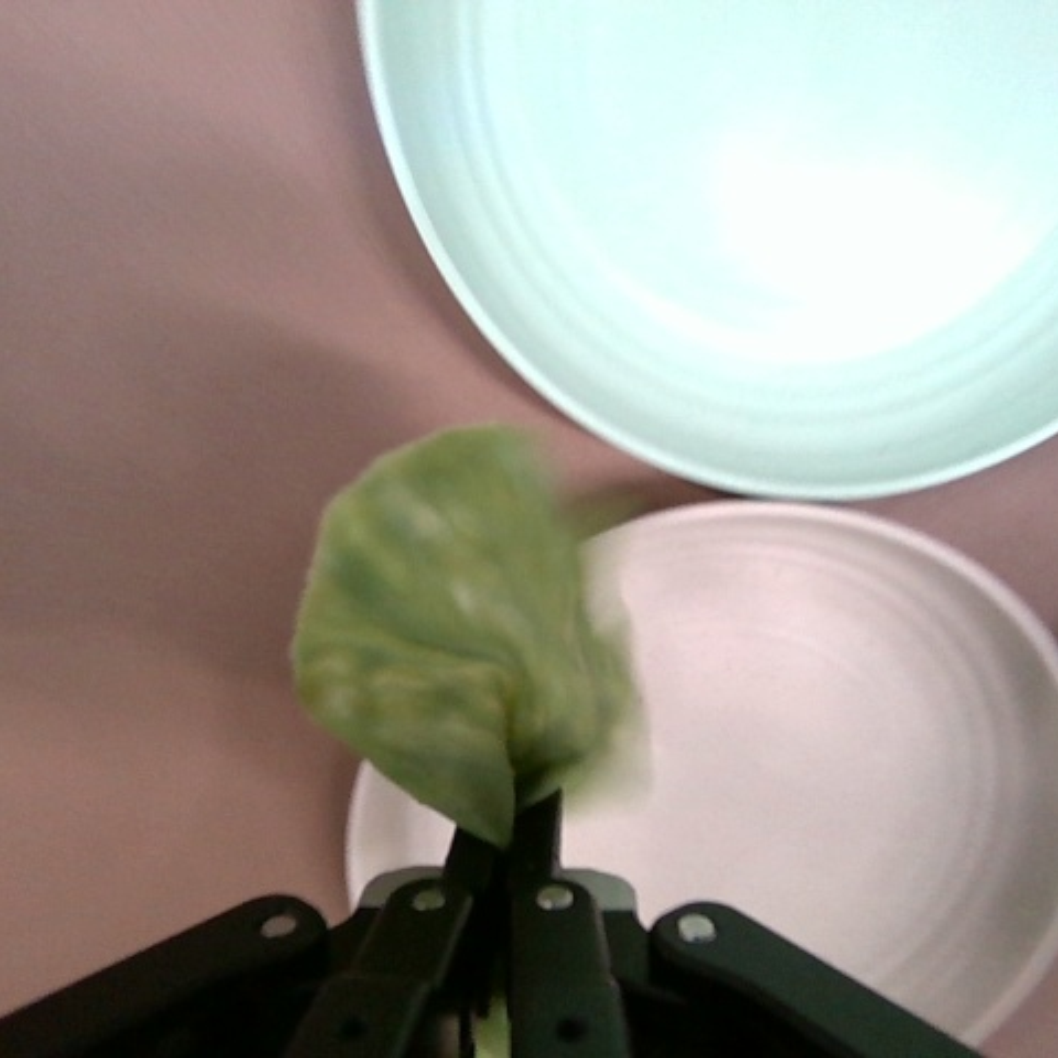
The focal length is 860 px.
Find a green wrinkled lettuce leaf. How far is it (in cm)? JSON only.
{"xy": [461, 629], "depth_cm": 14.2}
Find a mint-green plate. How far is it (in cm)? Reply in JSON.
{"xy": [825, 219], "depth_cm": 19.6}
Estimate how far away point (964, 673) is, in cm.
22.7
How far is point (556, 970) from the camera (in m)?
0.100
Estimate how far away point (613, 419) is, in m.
0.192
